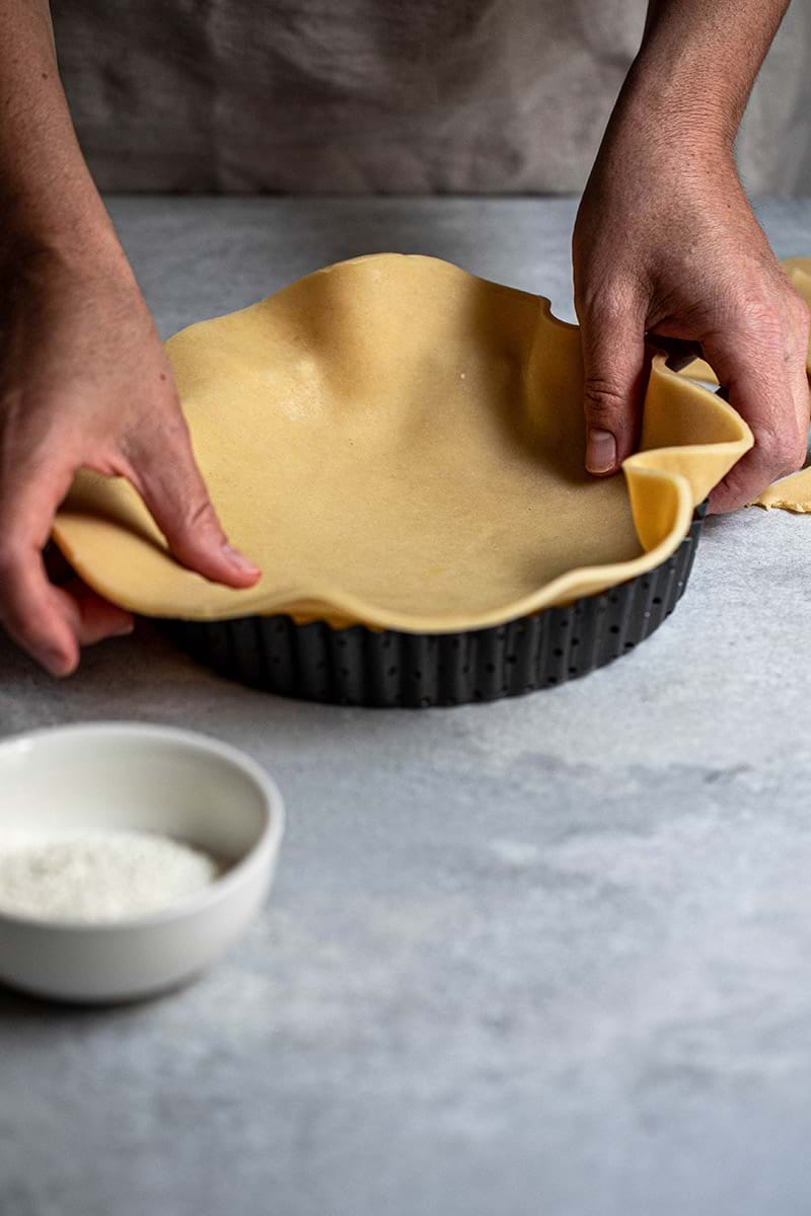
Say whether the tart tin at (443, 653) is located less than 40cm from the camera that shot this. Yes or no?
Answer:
No
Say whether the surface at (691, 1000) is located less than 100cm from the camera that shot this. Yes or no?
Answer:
Yes
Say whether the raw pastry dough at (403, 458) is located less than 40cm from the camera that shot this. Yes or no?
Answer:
No
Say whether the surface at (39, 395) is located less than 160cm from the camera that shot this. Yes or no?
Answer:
Yes
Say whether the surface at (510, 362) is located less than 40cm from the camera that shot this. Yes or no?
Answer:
No
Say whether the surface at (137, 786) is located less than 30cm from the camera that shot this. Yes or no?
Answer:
No
